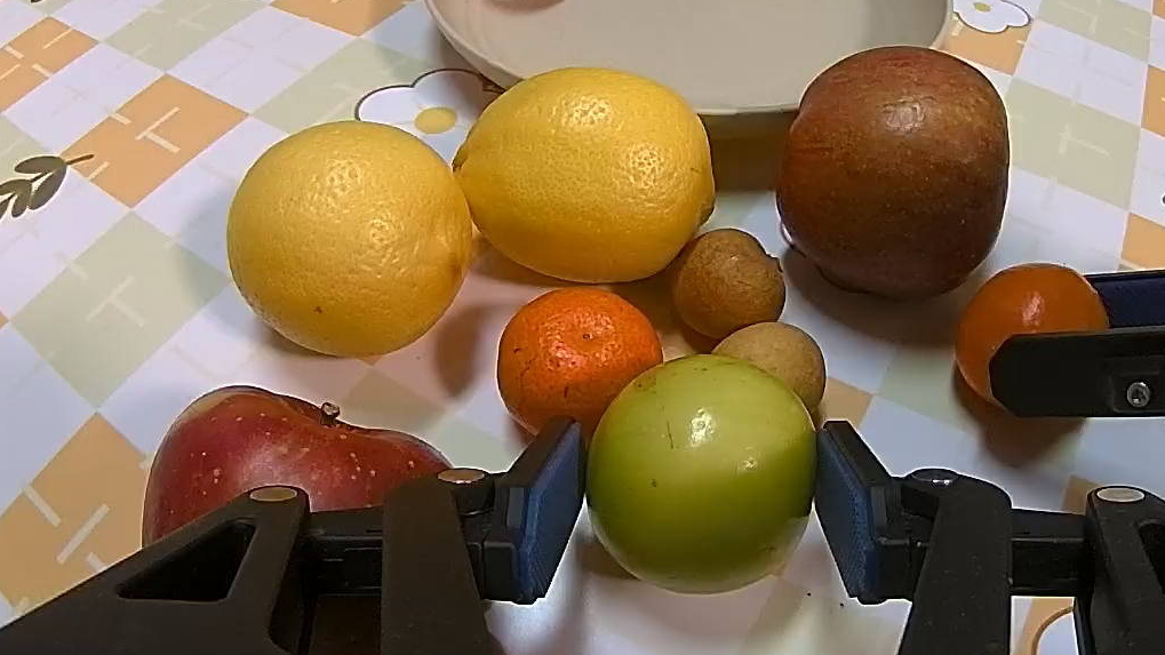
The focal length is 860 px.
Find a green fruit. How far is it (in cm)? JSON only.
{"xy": [701, 471], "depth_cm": 13.5}
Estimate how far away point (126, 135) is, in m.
0.255
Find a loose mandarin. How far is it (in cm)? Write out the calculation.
Position in the image: (579, 354)
Edge pixels: (508, 411), (628, 300)
Apparent size = sqrt((628 - 508)**2 + (411 - 300)**2) = 163 px
Physical size ~ 3.6 cm
Depth = focal length * physical size / apparent size = 860 * 3.6 / 163 = 19.0 cm
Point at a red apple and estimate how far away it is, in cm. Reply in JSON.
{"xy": [278, 453], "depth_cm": 12.4}
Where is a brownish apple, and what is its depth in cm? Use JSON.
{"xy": [894, 167], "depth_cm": 19.9}
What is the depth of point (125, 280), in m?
0.213
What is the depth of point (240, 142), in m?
0.257
